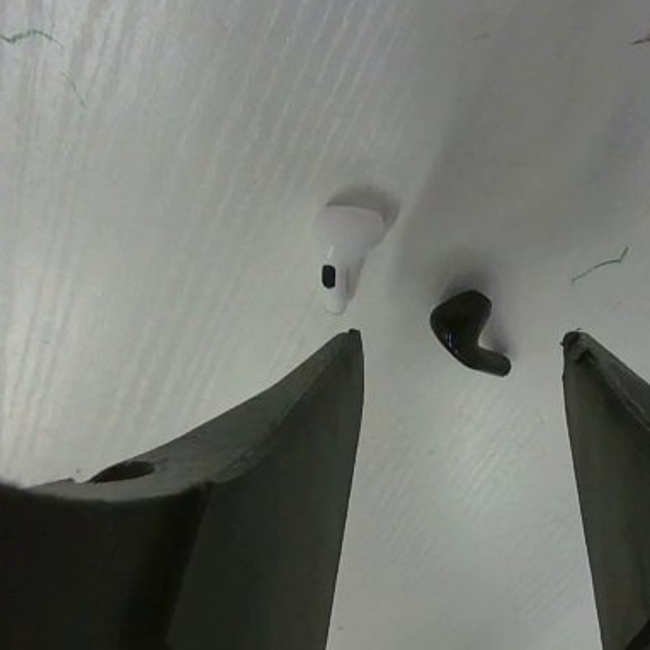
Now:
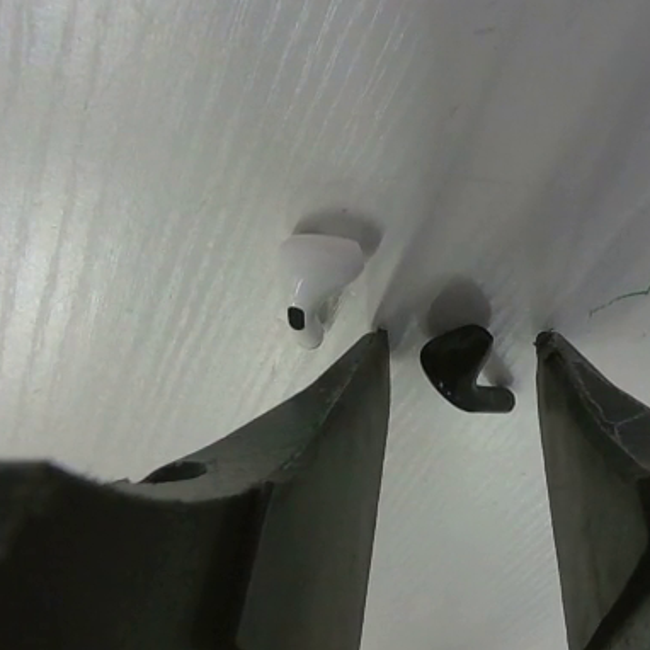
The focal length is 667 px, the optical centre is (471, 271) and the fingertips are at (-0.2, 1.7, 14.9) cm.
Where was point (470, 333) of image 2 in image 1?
[471, 299]
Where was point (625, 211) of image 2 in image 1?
[598, 188]
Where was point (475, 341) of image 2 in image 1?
[476, 306]
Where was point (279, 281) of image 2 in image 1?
[313, 250]
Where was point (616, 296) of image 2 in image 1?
[594, 265]
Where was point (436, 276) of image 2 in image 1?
[443, 247]
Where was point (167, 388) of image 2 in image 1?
[206, 360]
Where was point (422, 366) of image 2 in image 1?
[431, 327]
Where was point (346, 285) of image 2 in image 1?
[369, 253]
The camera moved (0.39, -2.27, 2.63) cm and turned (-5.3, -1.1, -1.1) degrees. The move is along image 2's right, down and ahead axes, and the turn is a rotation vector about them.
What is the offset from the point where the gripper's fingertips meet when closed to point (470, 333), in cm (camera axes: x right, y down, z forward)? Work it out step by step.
Same point in image 1: (471, 299)
Lens distortion: small
Corrected for the turn = (471, 299) rotated by (5.3, 1.1, 1.1) degrees = (484, 237)
Shift in y = 237 - 333 = -96 px
Pixels from centre = 237 - 271 = -34 px
Depth = (focal length · move down - pixels from centre · move ahead) / shift = (667 · (-2.27) - (-34) · 2.63) / (-96) = (-1514.09 - (-89.42)) / (-96) = -1424.67 / (-96) = 14.8 cm
Right of the camera = (x - centre x) · depth / focal length = (470 - 471) · 14.8 / 667 = 0.0 cm
Down from the camera = (y - centre y) · depth / focal length = (333 - 271) · 14.8 / 667 = 1.4 cm
From the fingertips = (right, down, depth) - fingertips = (0.0, 1.4, 14.8) - (-0.2, 1.7, 14.9) = (0.2, -0.3, -0.1) cm
Between the fingers? yes
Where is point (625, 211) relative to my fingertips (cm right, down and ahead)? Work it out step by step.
Same point in image 1: (598, 188)
Lens distortion: small
Corrected for the turn = (598, 188) rotated by (5.3, 1.1, 1.1) degrees = (616, 127)
Shift in y = 127 - 211 = -84 px
Pixels from centre = 127 - 271 = -144 px
Depth = (focal length · move down - pixels from centre · move ahead) / shift = (667 · (-2.27) - (-144) · 2.63) / (-84) = (-1514.09 - (-378.72)) / (-84) = -1135.37 / (-84) = 13.5 cm
Right of the camera = (x - centre x) · depth / focal length = (625 - 471) · 13.5 / 667 = 3.1 cm
Down from the camera = (y - centre y) · depth / focal length = (211 - 271) · 13.5 / 667 = -1.2 cm
From the fingertips = (right, down, depth) - fingertips = (3.1, -1.2, 13.5) - (-0.2, 1.7, 14.9) = (3.3, -2.9, -1.4) cm
Between the fingers? no
